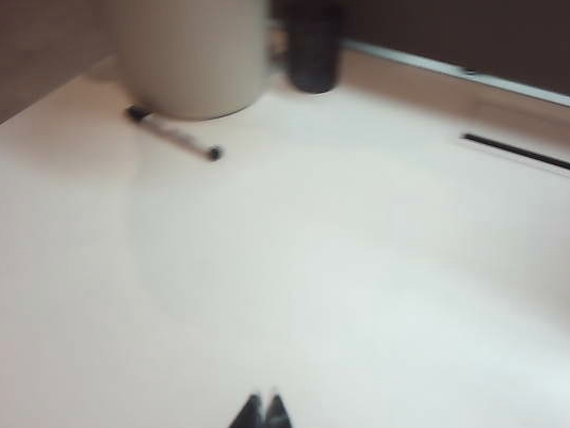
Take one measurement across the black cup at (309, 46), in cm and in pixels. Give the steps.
True size ≈ 6.8 cm
Opposite edges: (289, 46), (339, 46)
Size in the image = 339 − 289 = 50 px
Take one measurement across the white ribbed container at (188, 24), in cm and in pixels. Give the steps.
True size ≈ 18.1 cm
Opposite edges: (114, 41), (265, 41)
Size in the image = 265 − 114 = 151 px
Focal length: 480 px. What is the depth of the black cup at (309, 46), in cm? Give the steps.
Depth = focal length × true size / size in the image = 480 × 6.8 / 50 = 65.3 cm
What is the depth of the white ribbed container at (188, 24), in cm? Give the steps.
Depth = focal length × true size / size in the image = 480 × 18.1 / 151 = 57.5 cm
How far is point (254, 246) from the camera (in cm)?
48.3
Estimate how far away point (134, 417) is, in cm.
35.5
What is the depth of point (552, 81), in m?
0.653
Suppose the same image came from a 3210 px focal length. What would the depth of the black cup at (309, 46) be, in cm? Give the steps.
Depth = focal length × true size / size in the image = 3210 × 6.8 / 50 = 436.6 cm
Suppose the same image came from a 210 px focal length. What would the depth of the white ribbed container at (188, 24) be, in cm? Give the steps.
Depth = focal length × true size / size in the image = 210 × 18.1 / 151 = 25.2 cm
